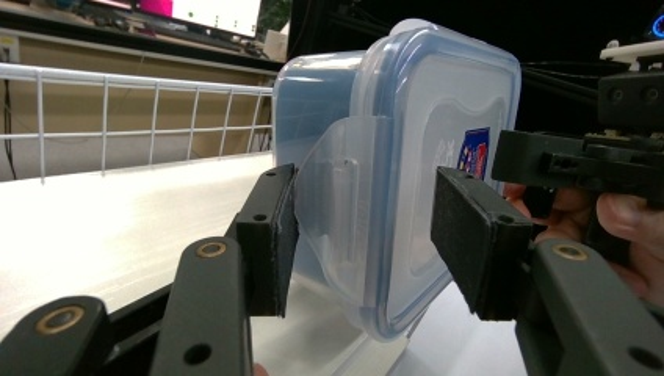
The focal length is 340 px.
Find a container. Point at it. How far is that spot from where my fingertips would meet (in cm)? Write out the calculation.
Where the fingertips would meet: pixel (362, 207), depth ≈ 11.2 cm
Container: pixel (395, 110), depth ≈ 9.1 cm
Ahead = object depth - fingertip depth = 9.1 - 11.2 = -2.1 cm
Right of the fingertips ≈ 0.7 cm
Down from the fingertips ≈ -2.7 cm
Distance = √(ahead² + right² + down²) = √((-2.1)² + 0.7² + (-2.7)²) = 3.5 cm
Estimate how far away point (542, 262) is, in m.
0.064
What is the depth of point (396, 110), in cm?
9.1
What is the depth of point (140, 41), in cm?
106.1
